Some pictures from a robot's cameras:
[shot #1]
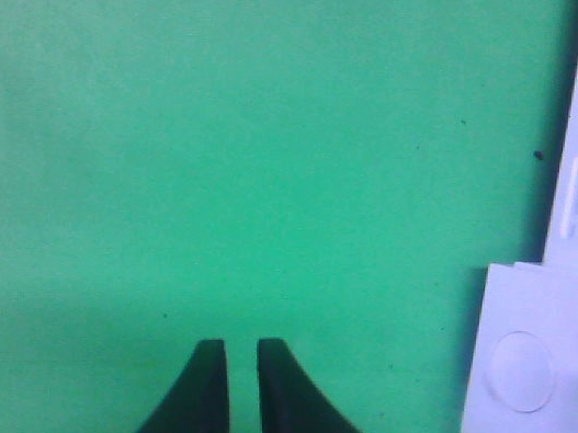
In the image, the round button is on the right.
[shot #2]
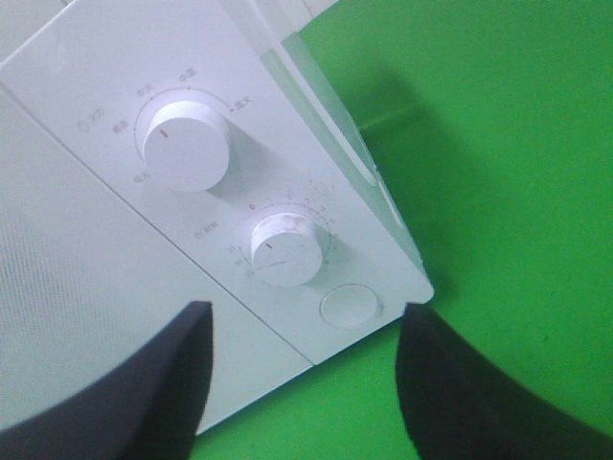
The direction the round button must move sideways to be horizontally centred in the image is right.
